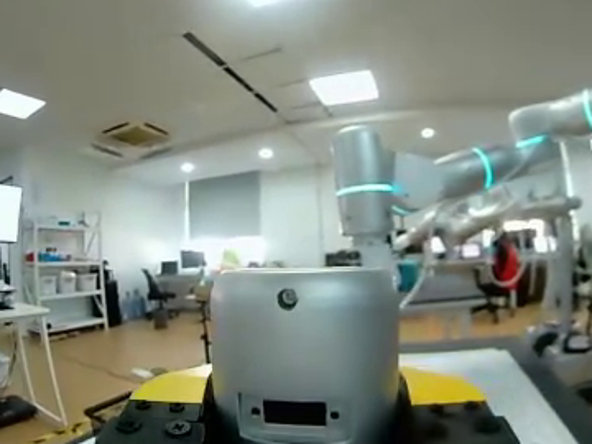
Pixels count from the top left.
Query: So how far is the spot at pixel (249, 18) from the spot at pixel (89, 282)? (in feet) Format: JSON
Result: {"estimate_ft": 13.1}
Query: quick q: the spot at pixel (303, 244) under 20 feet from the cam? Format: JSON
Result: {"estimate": true}
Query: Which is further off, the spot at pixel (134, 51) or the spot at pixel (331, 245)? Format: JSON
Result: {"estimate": "spot at pixel (331, 245)"}
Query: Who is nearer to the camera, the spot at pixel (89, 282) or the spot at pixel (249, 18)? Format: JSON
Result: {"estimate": "spot at pixel (249, 18)"}
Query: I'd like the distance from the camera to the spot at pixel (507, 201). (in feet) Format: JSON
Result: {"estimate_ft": 4.6}
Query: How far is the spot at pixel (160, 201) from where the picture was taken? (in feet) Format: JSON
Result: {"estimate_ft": 18.6}
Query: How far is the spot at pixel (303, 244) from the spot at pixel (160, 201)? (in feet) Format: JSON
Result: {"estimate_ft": 8.5}
